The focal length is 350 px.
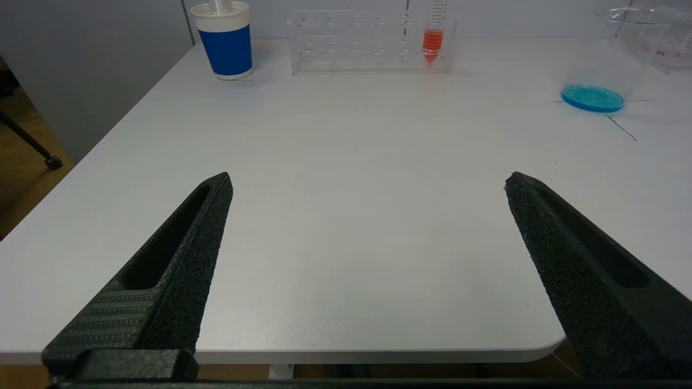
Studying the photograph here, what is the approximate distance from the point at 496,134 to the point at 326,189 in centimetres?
21.2

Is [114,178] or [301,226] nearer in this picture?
[301,226]

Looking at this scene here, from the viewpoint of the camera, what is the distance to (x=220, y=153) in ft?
1.23

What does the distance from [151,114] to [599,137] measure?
0.54 m

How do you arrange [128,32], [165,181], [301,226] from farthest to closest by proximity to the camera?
[128,32]
[165,181]
[301,226]

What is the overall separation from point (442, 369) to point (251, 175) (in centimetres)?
23.4

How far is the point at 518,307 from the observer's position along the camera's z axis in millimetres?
230

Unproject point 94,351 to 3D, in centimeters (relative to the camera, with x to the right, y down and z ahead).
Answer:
(-4.4, 2.8, 6.1)

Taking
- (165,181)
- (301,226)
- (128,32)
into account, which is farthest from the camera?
(128,32)

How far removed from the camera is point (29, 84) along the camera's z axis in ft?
2.57

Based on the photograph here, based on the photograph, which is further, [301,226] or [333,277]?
[301,226]

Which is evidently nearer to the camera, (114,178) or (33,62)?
(114,178)

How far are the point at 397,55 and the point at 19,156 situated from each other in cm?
218.4

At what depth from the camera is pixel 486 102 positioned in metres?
0.45

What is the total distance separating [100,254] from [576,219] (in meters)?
0.31

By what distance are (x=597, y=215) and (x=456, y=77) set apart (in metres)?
0.30

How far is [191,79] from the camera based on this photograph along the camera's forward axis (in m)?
0.53

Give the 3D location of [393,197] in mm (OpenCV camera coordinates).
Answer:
(46, 5, 315)

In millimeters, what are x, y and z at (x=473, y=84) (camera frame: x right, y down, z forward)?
(188, -155, 499)

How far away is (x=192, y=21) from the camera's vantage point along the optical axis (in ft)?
2.20

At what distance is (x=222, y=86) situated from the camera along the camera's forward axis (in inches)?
19.96

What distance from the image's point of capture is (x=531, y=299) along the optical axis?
0.768 feet

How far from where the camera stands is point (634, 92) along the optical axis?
47.1 cm
